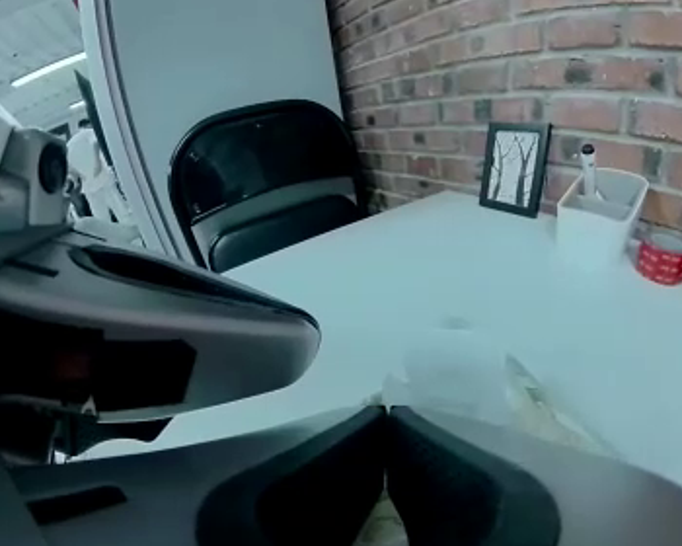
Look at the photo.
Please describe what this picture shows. A robotic gripper is positioned over a white table that holds several small items, with a black chair and a brick wall beyond it.
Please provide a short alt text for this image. A gripper's view of a white table beside a brick wall, with a framed picture of bare trees.
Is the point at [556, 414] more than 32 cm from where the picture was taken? No.
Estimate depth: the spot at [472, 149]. Approx. 50.2 cm.
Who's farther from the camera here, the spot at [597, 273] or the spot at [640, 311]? The spot at [597, 273].
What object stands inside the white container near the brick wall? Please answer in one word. Marker
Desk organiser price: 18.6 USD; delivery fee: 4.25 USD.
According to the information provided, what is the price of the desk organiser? The price of the desk organiser is 18.6 USD.
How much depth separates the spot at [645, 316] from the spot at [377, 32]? Approx. 39.1 cm.
